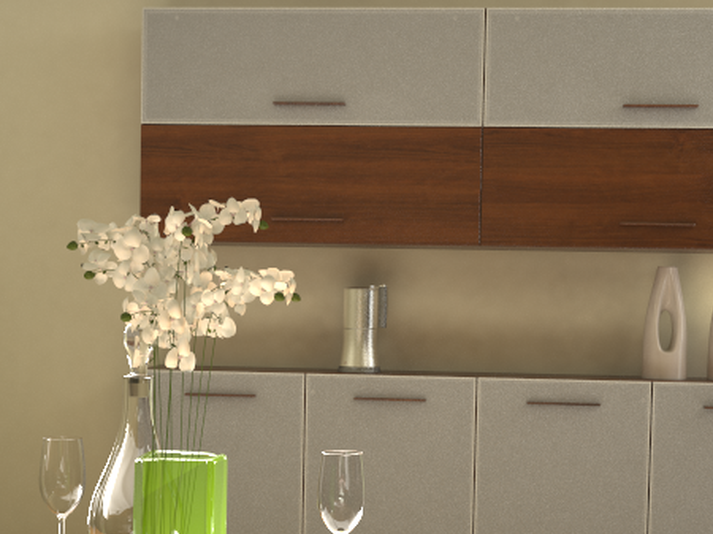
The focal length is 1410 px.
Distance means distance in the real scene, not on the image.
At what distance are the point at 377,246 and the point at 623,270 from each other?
2.90ft

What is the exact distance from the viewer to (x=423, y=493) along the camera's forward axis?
4.71m

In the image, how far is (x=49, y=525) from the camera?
5.15m

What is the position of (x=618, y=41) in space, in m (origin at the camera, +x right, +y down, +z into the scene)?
(0.86, -0.74, 4.71)

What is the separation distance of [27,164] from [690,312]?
246 centimetres

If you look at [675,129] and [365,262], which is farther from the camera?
[365,262]

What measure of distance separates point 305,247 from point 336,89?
2.08ft

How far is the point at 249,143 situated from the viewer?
4.79 meters

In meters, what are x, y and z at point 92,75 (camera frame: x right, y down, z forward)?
(-0.96, -0.70, 5.19)

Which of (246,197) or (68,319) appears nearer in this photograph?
(246,197)

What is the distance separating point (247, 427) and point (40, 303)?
0.99 metres

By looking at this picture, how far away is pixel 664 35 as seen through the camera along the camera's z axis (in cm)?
469

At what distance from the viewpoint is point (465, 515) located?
4.70 metres

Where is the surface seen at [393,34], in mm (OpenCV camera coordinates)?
(124, -772, 4764)

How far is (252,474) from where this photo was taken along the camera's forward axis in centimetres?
476

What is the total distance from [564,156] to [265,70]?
1043mm

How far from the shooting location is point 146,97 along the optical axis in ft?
15.8

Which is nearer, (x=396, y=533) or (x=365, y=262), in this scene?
(x=396, y=533)

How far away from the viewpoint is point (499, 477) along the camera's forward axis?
15.4ft

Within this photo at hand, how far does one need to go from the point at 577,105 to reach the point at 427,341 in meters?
1.00

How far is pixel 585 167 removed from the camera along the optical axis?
15.4ft
